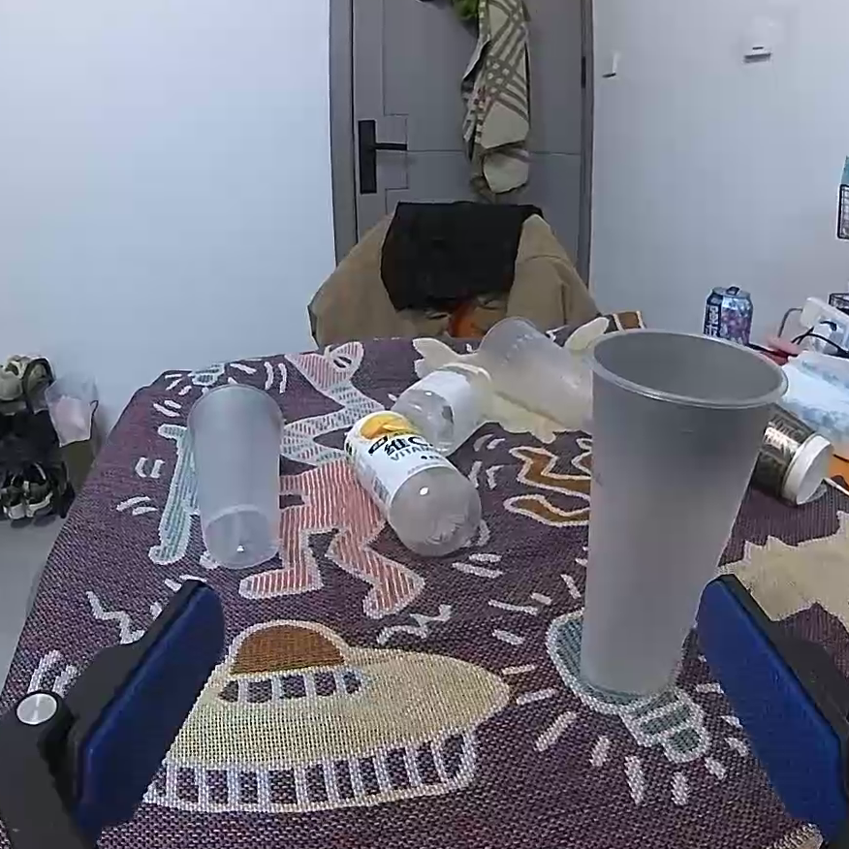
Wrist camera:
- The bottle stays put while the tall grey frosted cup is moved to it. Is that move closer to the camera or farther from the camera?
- Farther
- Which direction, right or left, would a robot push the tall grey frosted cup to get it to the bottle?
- Left
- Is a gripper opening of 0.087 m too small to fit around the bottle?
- No
